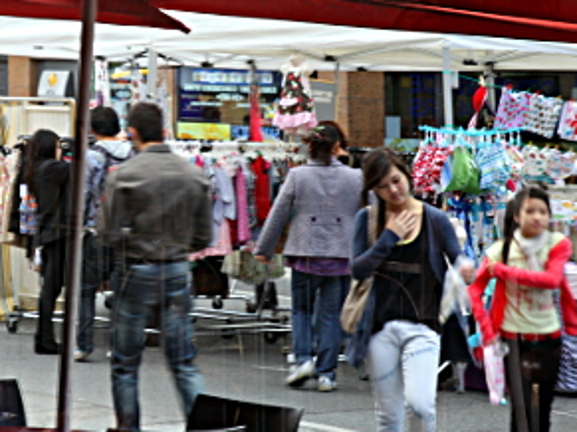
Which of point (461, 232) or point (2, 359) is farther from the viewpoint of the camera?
point (2, 359)

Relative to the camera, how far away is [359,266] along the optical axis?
919cm

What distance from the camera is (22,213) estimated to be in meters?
10.6

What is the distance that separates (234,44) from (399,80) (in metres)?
0.68

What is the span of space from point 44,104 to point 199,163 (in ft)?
3.08

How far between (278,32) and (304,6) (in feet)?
0.45

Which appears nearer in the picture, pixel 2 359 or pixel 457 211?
pixel 457 211

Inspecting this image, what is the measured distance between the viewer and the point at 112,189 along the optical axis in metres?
10.0

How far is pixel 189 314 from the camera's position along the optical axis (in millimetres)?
9865

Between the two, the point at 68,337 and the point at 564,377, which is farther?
the point at 68,337

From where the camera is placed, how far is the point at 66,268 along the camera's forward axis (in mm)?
10342

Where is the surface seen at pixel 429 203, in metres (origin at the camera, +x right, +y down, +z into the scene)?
(0.43, -0.04, 9.02)

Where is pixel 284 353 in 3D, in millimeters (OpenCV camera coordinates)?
(-13, 450, 9635)

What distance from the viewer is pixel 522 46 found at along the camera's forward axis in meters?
8.76

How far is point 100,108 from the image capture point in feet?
32.8

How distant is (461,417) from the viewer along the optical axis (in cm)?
892

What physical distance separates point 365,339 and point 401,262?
1.02 feet

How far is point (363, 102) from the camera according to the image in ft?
29.6

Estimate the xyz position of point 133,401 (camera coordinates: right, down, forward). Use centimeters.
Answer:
(-53, 63, 1011)

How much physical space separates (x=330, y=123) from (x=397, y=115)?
318 mm

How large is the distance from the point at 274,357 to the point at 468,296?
0.91 meters
